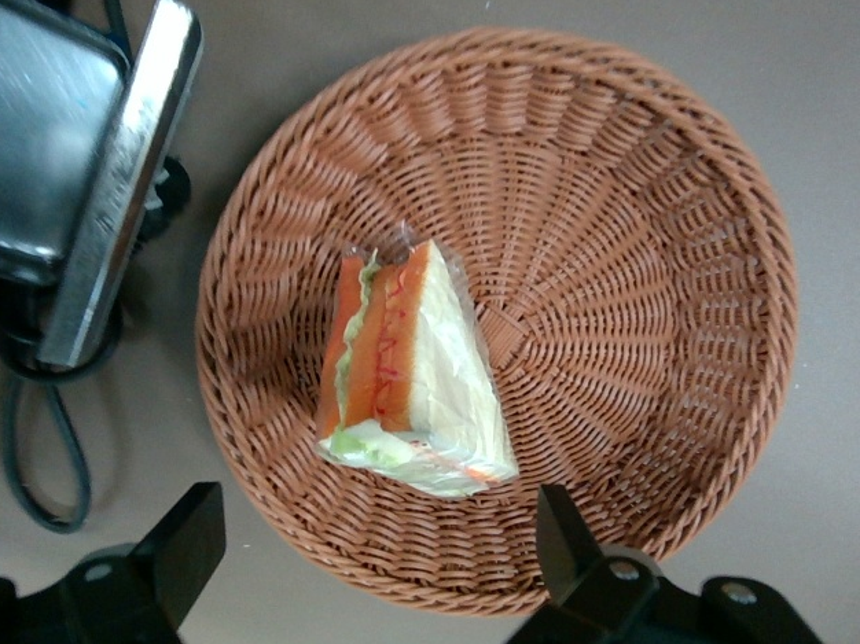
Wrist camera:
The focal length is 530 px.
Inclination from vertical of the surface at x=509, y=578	37 degrees
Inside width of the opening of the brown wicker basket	27.2 cm
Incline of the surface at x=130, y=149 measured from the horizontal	14 degrees
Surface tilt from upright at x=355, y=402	23 degrees
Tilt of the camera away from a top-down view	12 degrees
